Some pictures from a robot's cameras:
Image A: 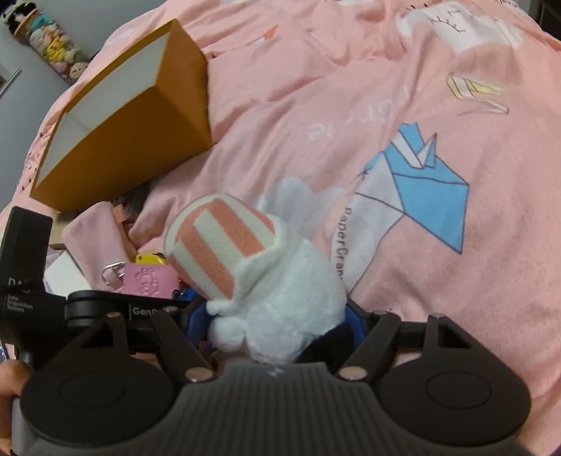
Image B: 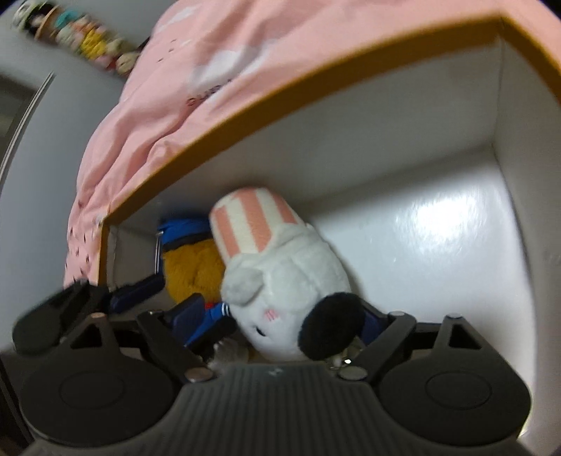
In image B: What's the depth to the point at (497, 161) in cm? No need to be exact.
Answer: 13
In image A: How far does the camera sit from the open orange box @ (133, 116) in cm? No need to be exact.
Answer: 25
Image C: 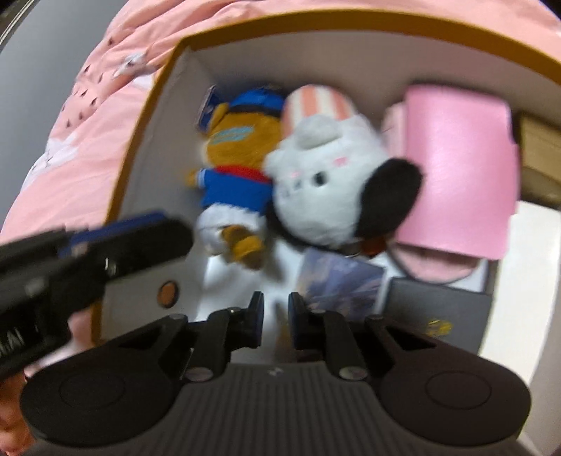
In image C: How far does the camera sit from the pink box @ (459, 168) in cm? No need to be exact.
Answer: 12
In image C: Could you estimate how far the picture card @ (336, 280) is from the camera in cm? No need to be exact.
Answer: 17
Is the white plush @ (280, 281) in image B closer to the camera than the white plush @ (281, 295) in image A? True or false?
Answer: False
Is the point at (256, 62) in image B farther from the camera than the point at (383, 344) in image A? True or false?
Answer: True
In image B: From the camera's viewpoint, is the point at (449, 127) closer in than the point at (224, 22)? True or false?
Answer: True
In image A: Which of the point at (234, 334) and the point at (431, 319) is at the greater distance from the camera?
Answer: point at (234, 334)
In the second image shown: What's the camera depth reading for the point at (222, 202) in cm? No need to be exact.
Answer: 18
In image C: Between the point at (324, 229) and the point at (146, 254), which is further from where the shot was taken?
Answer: point at (324, 229)
